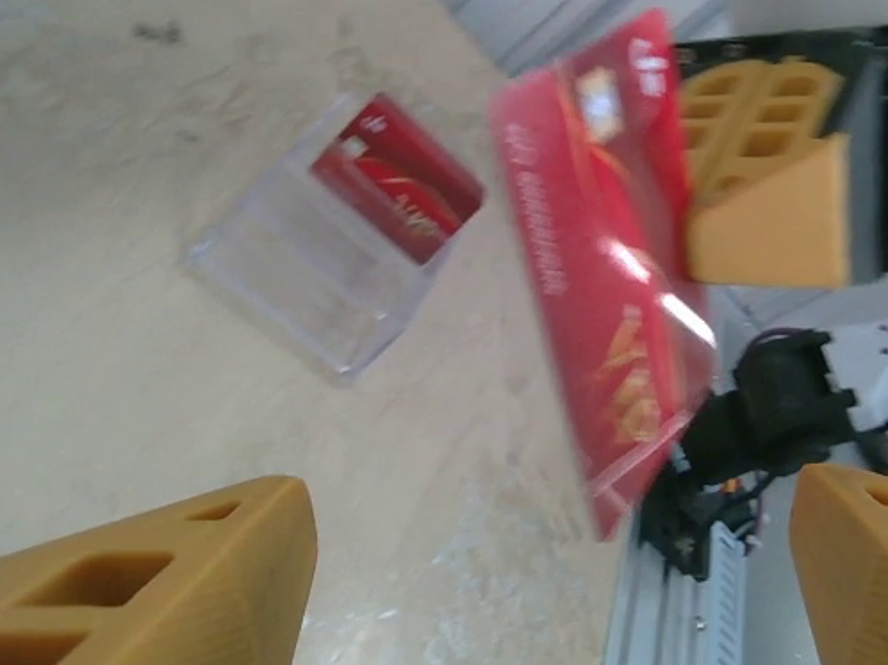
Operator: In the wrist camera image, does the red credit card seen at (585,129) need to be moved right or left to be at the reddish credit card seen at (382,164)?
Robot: Left
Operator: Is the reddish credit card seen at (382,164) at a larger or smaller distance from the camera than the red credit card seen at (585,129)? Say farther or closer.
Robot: Farther
